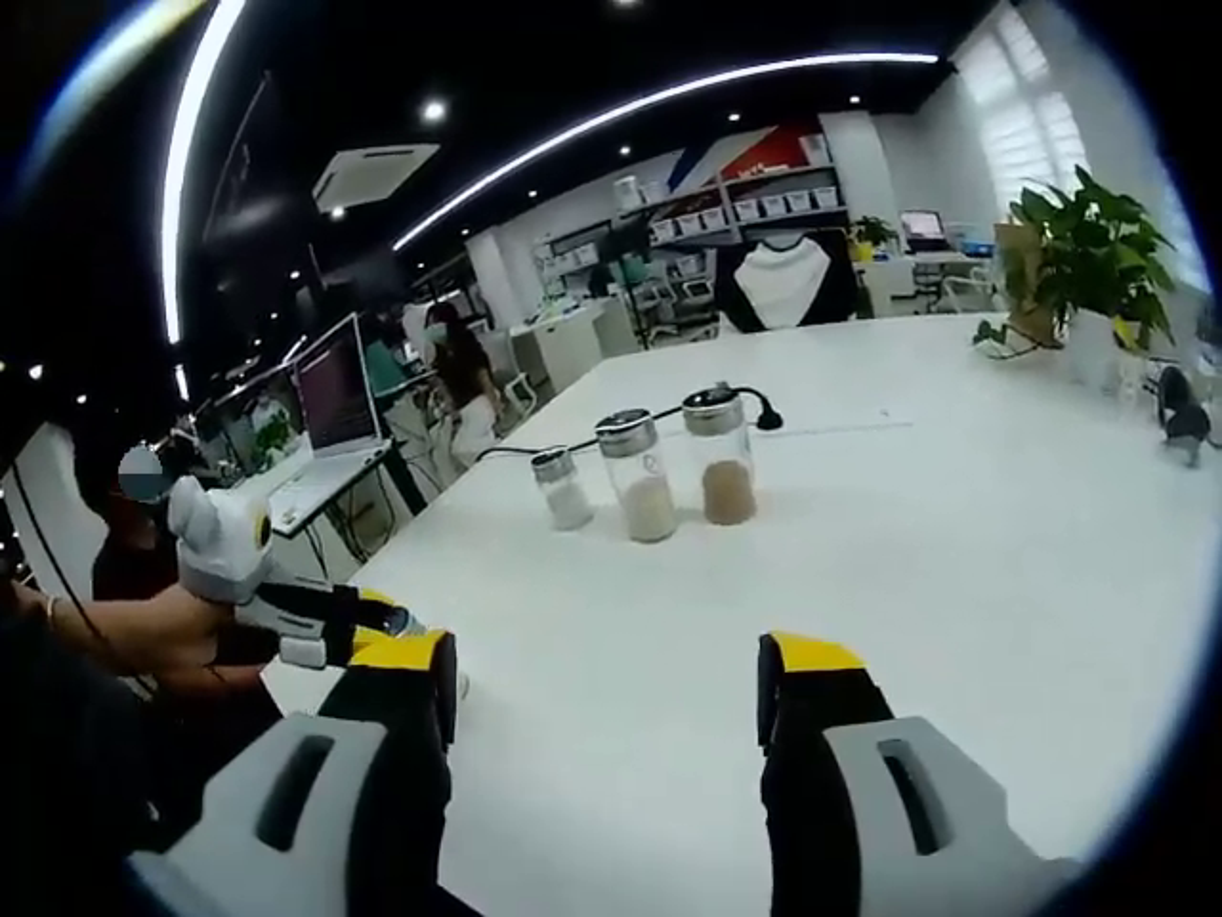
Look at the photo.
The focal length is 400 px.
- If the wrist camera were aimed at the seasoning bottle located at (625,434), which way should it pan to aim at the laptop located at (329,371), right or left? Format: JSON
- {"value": "left"}
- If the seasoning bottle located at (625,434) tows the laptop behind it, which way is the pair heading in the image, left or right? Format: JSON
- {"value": "right"}
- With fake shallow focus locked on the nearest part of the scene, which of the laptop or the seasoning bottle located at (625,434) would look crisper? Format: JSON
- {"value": "the seasoning bottle"}
